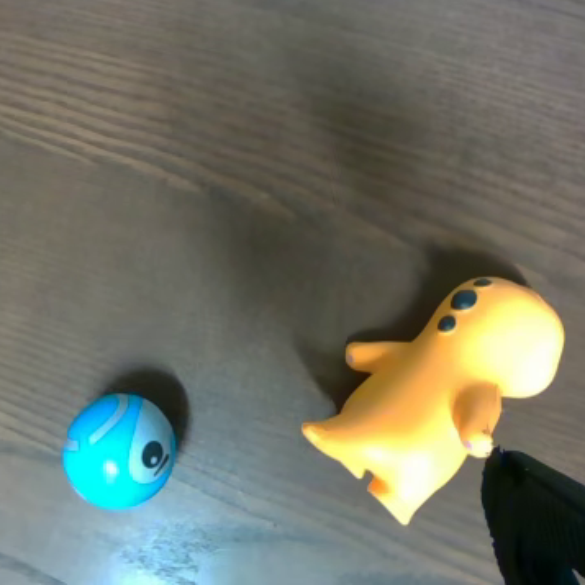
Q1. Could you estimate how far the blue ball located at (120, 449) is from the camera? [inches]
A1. 10.3 inches

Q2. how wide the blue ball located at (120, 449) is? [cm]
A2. 5.7 centimeters

